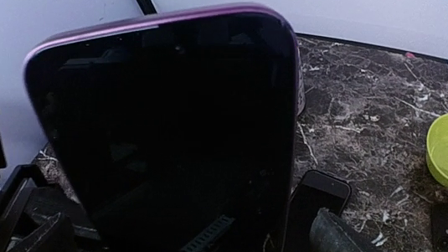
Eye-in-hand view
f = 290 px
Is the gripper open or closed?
The gripper looks open, with its jaws apart at the bottom of the view.
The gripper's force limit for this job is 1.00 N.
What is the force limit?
1.00 N
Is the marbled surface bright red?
No, the marbled surface is dark grey-brown with pale veins.
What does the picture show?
A large dark-screened phone with a pinkish-purple edge fills much of the view, with a smaller dark device and part of a yellow-green object on a dark marbled surface behind it.
